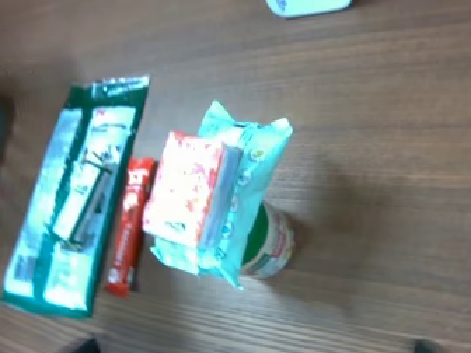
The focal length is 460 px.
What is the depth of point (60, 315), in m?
0.51
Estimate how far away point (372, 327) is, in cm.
35.8
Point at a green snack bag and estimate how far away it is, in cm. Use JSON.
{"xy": [58, 251], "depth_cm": 52.1}
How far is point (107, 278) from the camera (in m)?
0.50
